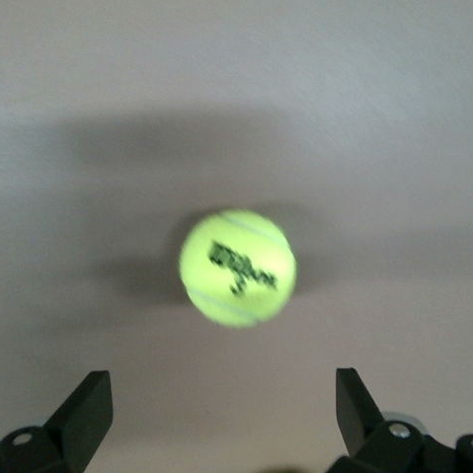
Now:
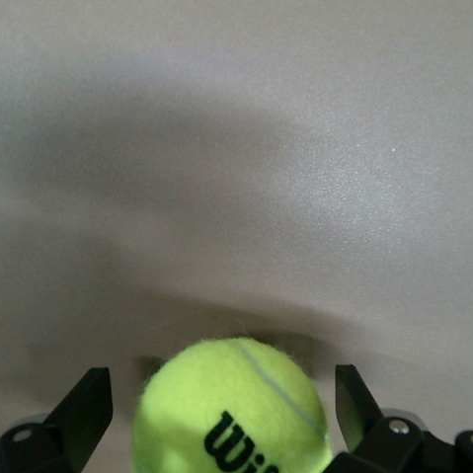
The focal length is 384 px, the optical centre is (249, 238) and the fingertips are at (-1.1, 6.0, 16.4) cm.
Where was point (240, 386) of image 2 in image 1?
[222, 231]
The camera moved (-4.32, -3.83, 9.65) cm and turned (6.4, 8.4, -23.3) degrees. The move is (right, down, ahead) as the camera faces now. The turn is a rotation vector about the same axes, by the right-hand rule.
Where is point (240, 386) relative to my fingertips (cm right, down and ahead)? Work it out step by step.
Same point in image 1: (222, 231)
Lens distortion: small
Corrected for the turn = (222, 231) rotated by (-6.4, -8.4, 23.3) degrees = (162, 251)
Disparity in y = 251 - 386 = -135 px
Pixels from centre = 251 - 238 = 13 px
Depth = (focal length * move down - pixels from centre * move ahead) / disparity = (384 * (-3.83) - 13 * 9.65) / (-135) = (-1470.72 - 125.45) / (-135) = -1596.17 / (-135) = 11.8 cm
Right of the camera = (x - centre x) * depth / focal length = (240 - 249) * 11.8 / 384 = -0.3 cm
Down from the camera = (y - centre y) * depth / focal length = (386 - 238) * 11.8 / 384 = 4.5 cm
From the fingertips = (right, down, depth) - fingertips = (-0.3, 4.5, 11.8) - (-1.1, 6.0, 16.4) = (0.8, -1.5, -4.6) cm
Would the fingertips close on that exact spot? no
